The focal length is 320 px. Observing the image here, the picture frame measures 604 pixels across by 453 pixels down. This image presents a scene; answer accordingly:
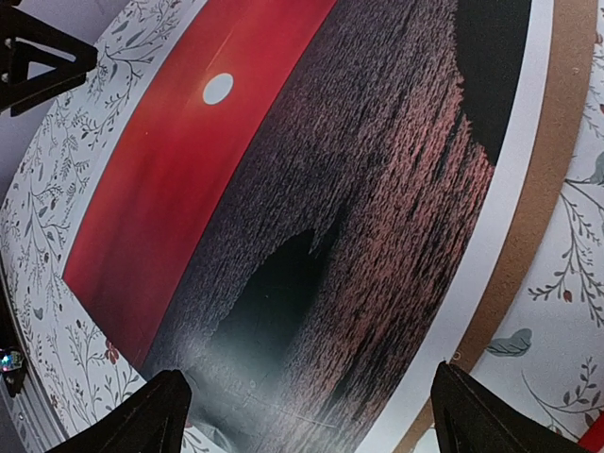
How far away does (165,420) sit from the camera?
0.08 m

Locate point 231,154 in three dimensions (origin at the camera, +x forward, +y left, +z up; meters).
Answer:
(0.191, 0.044, 0.043)

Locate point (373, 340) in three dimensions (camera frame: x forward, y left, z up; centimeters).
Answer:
(14.1, -3.2, -5.3)

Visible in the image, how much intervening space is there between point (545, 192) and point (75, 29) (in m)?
0.56

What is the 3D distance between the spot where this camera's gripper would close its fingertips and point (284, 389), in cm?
6.4

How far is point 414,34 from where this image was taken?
0.549 ft

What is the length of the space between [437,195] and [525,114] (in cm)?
7.0

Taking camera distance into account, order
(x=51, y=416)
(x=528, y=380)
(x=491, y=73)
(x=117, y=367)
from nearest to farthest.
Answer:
(x=528, y=380) → (x=491, y=73) → (x=117, y=367) → (x=51, y=416)

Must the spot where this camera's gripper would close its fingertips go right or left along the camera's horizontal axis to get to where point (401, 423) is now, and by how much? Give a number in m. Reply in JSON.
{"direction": "right", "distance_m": 0.044}

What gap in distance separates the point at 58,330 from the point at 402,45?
35.7 centimetres

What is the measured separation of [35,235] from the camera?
0.892ft

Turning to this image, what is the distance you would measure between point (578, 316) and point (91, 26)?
1.999 feet

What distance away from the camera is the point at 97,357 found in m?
0.20

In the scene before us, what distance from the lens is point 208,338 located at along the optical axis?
169mm

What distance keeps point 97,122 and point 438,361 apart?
0.34 m

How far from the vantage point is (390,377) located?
0.13 metres

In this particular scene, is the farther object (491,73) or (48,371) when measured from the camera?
(48,371)

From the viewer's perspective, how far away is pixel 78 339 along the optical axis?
0.702 feet

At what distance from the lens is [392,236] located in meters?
0.15

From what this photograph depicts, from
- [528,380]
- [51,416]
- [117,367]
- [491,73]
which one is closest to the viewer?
[528,380]

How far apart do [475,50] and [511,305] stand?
14.3 centimetres

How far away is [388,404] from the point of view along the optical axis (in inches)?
5.16

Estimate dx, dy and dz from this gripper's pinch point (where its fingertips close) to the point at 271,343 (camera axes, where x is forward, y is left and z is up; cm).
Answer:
(6.3, 1.8, -0.8)

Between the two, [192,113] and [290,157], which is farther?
[192,113]

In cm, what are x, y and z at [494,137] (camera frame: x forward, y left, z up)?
(14.0, -9.7, 4.5)

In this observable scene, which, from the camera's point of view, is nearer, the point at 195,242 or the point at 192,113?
the point at 195,242

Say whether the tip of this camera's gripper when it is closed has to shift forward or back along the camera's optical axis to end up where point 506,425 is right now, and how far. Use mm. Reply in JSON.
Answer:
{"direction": "back", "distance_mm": 39}
